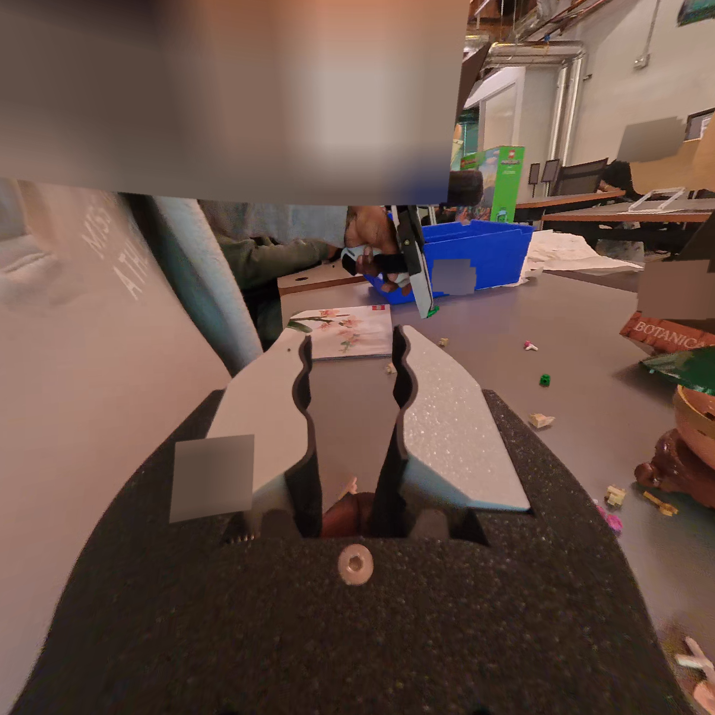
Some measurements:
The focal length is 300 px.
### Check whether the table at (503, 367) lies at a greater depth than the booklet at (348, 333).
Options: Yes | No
No

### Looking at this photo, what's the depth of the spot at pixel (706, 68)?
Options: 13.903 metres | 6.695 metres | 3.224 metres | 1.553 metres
3.224 metres

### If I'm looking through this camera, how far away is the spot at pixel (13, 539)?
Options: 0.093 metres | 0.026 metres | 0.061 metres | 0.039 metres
0.093 metres

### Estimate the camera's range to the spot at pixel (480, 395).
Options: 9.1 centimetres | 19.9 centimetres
9.1 centimetres

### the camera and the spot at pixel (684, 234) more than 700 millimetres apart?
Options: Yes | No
Yes

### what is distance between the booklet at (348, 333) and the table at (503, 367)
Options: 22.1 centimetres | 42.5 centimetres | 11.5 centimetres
22.1 centimetres

